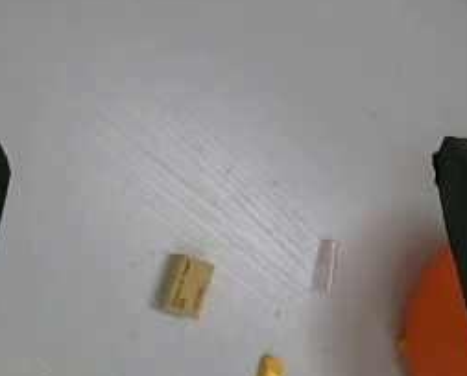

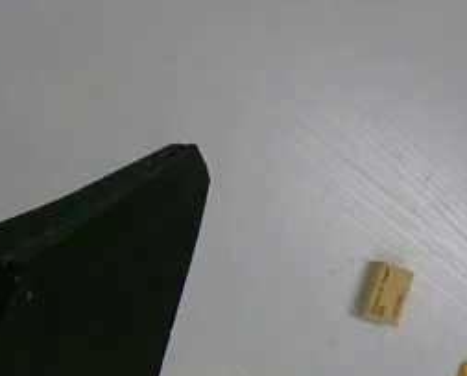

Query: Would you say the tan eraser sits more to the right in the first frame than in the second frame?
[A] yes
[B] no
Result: [B] no
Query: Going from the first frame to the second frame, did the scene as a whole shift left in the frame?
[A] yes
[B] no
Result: [B] no
